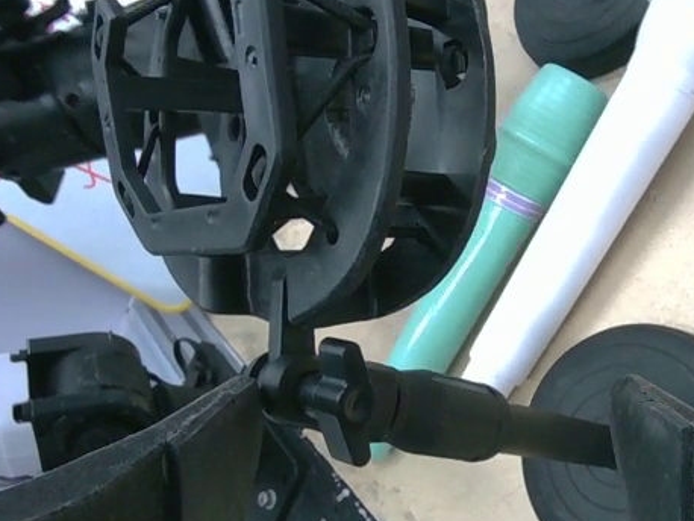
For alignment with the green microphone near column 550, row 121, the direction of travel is right.
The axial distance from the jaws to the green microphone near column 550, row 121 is 7.2in.
